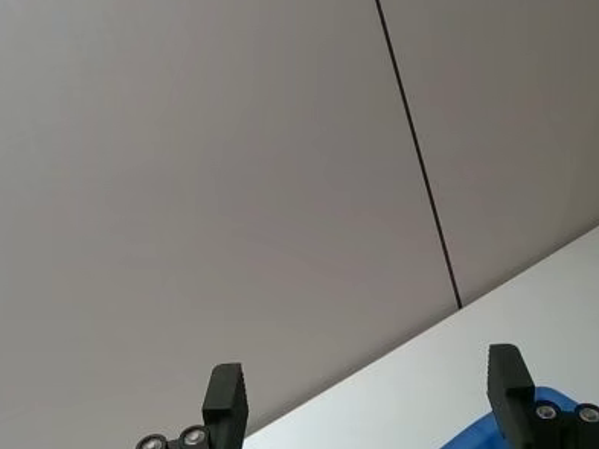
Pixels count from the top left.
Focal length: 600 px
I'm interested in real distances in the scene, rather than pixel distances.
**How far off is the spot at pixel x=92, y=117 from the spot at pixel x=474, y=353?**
It's about 37.6 centimeters.

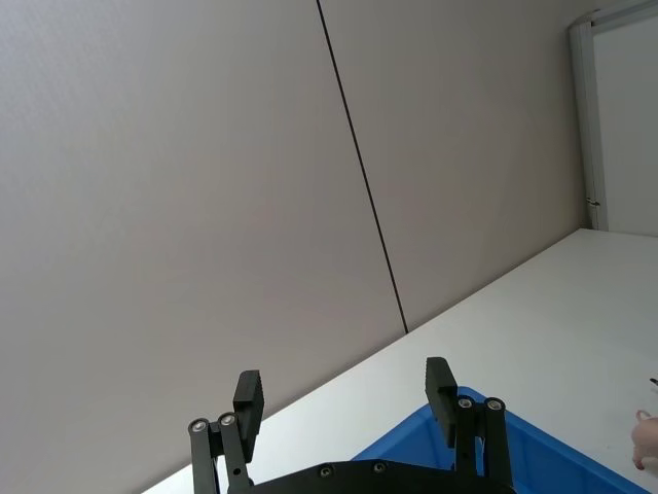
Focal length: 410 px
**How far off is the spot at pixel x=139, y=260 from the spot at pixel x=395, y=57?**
It's about 41.2 centimeters.

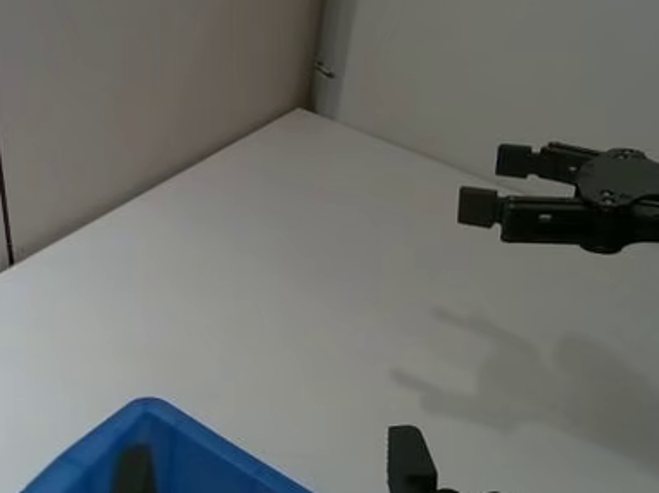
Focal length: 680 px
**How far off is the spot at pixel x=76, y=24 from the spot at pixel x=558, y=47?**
It's about 44.8 centimeters.

